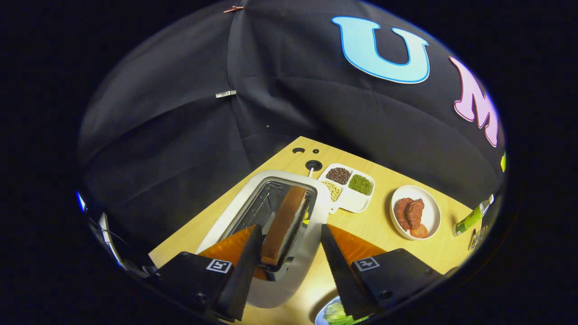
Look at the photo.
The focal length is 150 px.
* **greater camera distance (the white toaster at (289, 275), point (395, 160)):** point (395, 160)
* **the bread slice at (284, 225) depth estimate:** 0.109 m
* **point (297, 274)-to-point (221, 91) depth gap:** 0.438 m
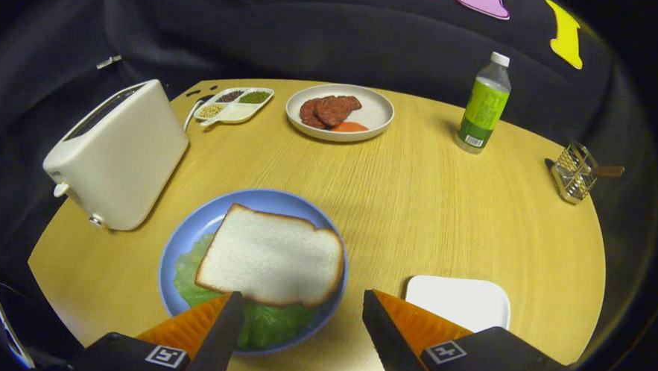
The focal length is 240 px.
* **greater camera distance (the green bottle at (483, 103), point (384, 76)):** point (384, 76)
* **point (156, 48) depth estimate:** 0.580 m
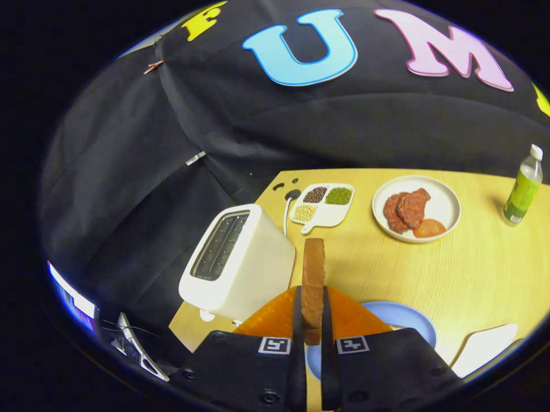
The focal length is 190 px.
* **greater camera distance (the white divided dish at (323, 206), the light blue plate at (410, 317)):** the white divided dish
* **the white plate at (443, 203) depth estimate:** 0.297 m
